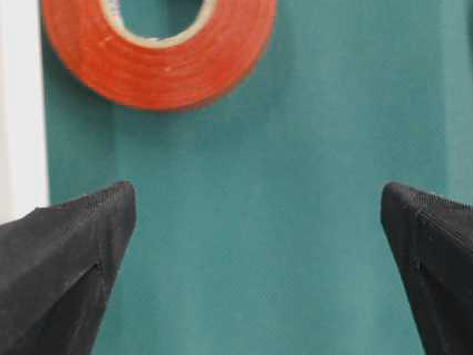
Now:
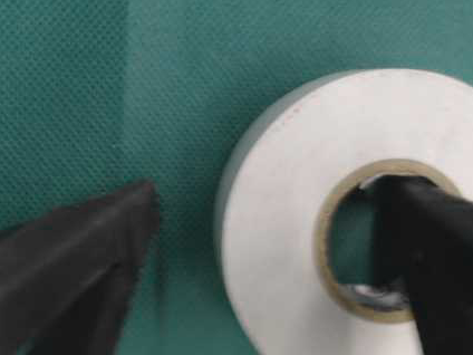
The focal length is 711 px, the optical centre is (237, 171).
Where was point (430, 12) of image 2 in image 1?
out of view
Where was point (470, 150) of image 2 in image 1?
out of view
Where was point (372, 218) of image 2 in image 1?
on the gripper
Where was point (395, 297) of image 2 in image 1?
on the gripper
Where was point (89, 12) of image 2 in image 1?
out of view
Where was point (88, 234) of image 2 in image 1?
on the gripper
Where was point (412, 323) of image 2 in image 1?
on the gripper
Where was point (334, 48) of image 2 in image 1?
out of view
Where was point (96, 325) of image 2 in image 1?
on the gripper
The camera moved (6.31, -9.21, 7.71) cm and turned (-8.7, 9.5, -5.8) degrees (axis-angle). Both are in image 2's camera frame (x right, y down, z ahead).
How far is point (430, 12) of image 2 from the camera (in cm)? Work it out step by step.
Match in image 1: out of view, so can't triangulate
Depth ≈ 16.8 cm
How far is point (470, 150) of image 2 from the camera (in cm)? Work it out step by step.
Match in image 1: out of view, so can't triangulate
Depth ≈ 15.4 cm
